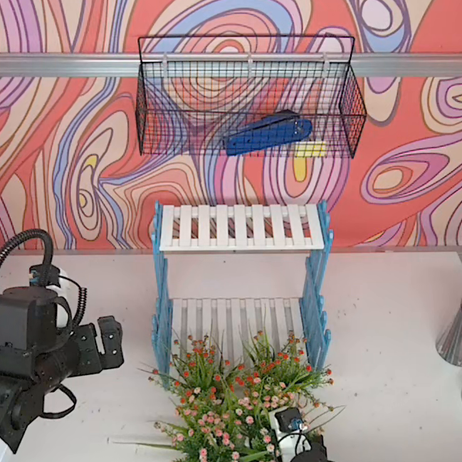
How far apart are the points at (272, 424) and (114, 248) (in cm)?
64.1
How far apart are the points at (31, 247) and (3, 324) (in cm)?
77.2
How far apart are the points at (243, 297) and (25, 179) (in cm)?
53.0
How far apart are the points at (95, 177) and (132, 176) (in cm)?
7.9
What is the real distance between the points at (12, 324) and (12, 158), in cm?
66.0
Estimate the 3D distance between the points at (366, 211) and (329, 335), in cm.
43.1
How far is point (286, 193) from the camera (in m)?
1.16
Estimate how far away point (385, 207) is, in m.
1.18
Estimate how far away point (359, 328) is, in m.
1.12
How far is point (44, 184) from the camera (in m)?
1.12
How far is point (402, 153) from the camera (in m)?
1.08
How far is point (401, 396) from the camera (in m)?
0.99
